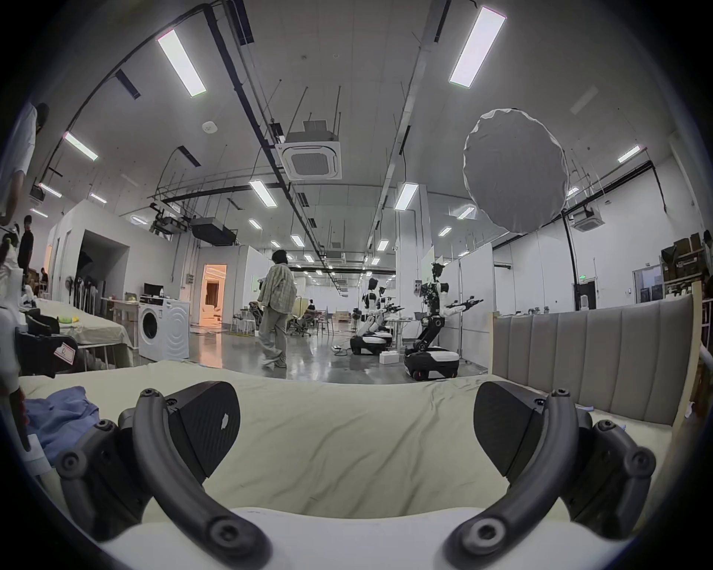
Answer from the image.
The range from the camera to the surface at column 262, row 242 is 26.2 feet.
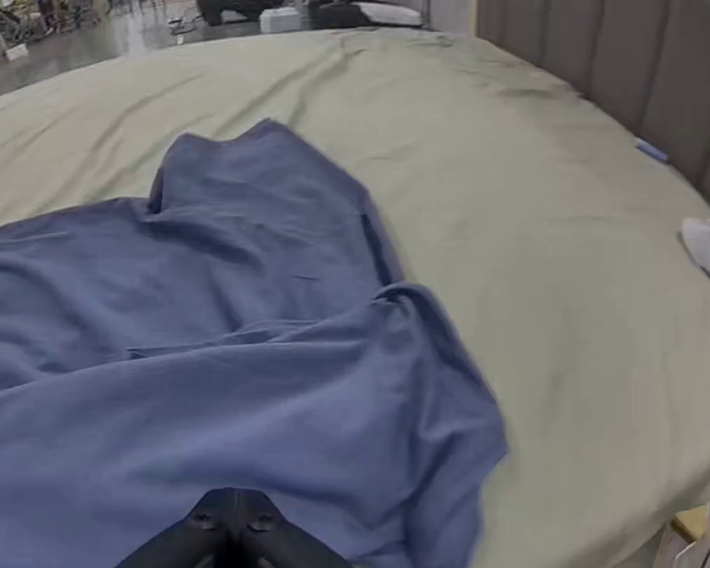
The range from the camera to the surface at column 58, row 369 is 0.6 feet.
